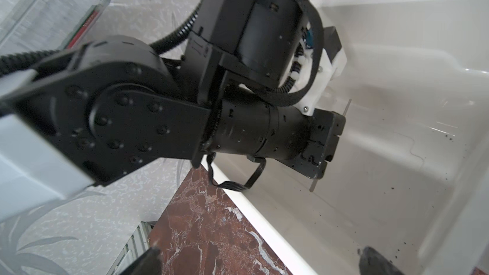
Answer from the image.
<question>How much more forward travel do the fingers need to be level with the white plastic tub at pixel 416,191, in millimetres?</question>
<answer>135 mm</answer>
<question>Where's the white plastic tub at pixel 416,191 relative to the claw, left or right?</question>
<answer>Right</answer>
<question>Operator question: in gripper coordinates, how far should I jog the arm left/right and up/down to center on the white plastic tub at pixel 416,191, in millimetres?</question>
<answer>205 mm to the right, 78 mm down</answer>
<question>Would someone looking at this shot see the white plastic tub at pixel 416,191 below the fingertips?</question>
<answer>No</answer>
